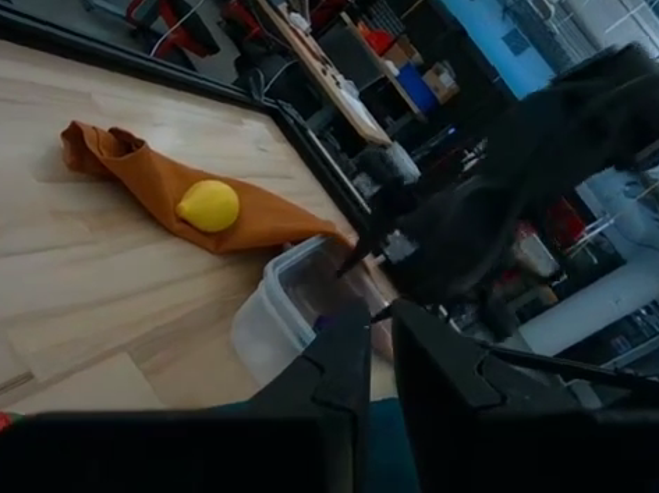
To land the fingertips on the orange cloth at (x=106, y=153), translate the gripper 16.8 cm to the left, 1.1 cm up and 20.8 cm forward.
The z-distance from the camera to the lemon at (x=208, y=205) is 36.6 cm.
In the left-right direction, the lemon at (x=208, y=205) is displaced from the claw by 11.8 cm to the left.
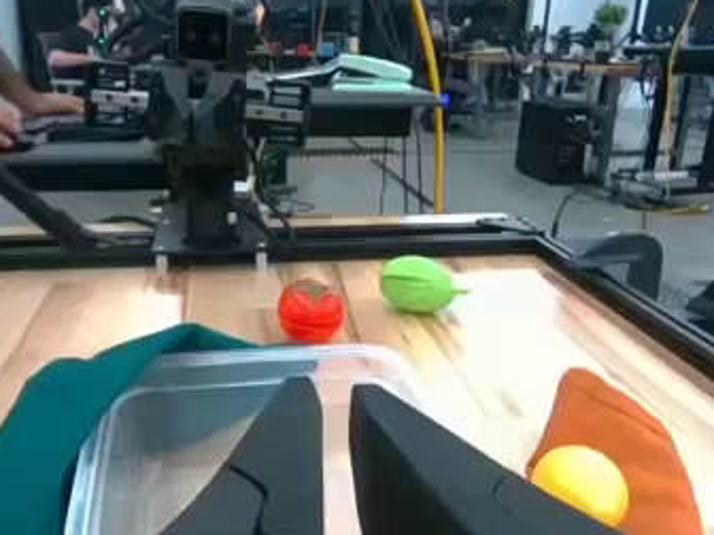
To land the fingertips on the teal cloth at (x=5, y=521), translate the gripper 11.5 cm to the left, 13.2 cm down and 13.7 cm forward.
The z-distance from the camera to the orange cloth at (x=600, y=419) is 39.3 cm.
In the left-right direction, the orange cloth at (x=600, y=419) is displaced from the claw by 18.6 cm to the right.
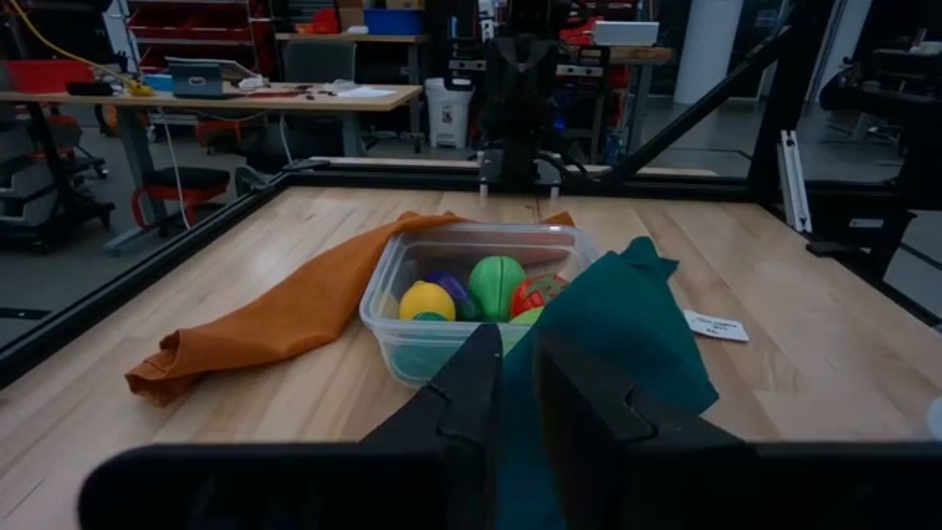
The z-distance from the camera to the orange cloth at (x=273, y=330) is 38.3 cm.
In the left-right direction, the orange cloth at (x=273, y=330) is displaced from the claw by 17.3 cm to the left.
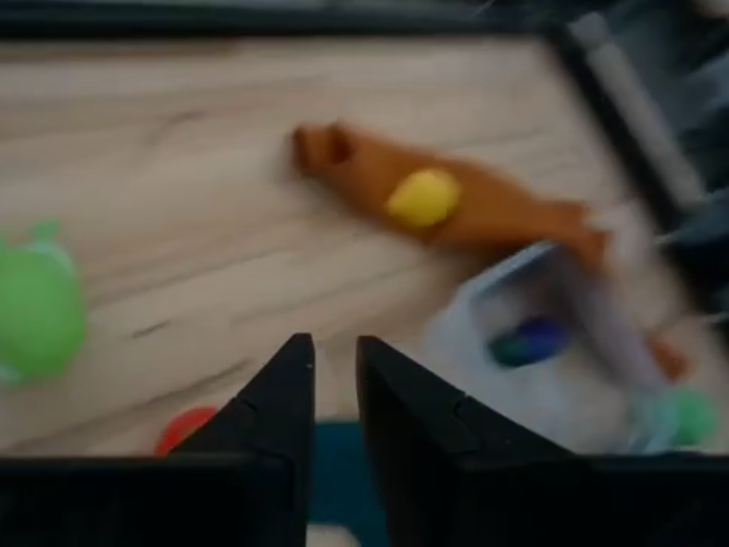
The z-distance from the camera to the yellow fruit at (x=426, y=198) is 38.8 cm.
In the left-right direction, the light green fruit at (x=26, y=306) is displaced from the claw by 13.3 cm to the left.
